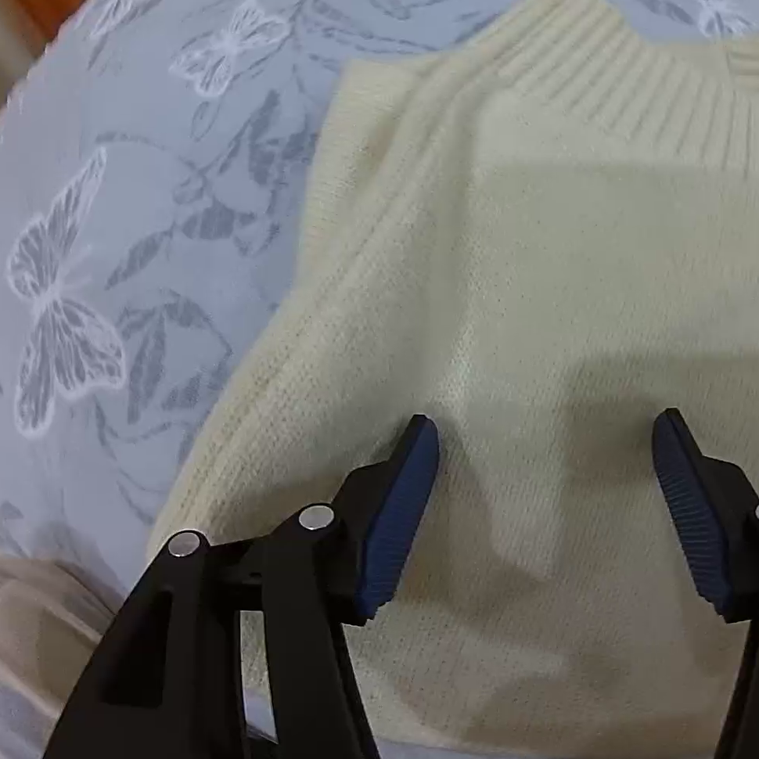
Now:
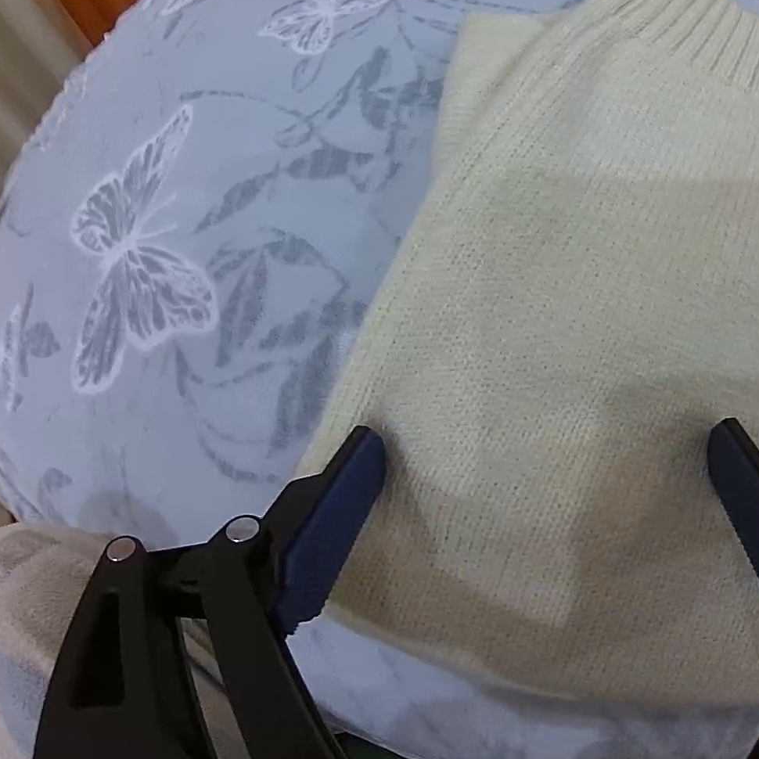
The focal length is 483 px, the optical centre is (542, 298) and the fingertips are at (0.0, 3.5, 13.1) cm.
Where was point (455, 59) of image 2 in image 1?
[331, 114]
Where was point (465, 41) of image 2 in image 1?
[340, 95]
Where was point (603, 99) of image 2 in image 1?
[466, 161]
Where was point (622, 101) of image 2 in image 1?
[485, 162]
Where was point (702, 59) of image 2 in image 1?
[581, 108]
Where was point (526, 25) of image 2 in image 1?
[399, 75]
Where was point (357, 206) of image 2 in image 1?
[240, 271]
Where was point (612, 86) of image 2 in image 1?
[476, 146]
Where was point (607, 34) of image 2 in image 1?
[480, 85]
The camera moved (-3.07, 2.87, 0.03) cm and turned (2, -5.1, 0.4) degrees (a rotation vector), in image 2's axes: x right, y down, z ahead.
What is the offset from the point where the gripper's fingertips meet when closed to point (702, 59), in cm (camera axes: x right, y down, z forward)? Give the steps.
Match in image 1: (581, 108)
Lens distortion: too large to triangulate
Depth by eye ≈ 14.8 cm
Right of the camera ≈ 5.6 cm
Down from the camera ≈ -8.4 cm
From the fingertips = (right, down, depth) - fingertips = (5.6, -8.4, 14.8) - (0.0, 3.5, 13.1) = (5.6, -11.9, 1.7) cm
Would closing now pinch that exact spot? no
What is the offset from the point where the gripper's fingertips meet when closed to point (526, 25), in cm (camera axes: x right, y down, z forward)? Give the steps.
Match in image 1: (399, 75)
Lens distortion: too large to triangulate
Depth by eye ≈ 15.7 cm
Right of the camera ≈ -0.6 cm
Down from the camera ≈ -10.0 cm
From the fingertips = (right, down, depth) - fingertips = (-0.6, -10.0, 15.7) - (0.0, 3.5, 13.1) = (-0.6, -13.5, 2.6) cm
Would closing now pinch that exact spot? no
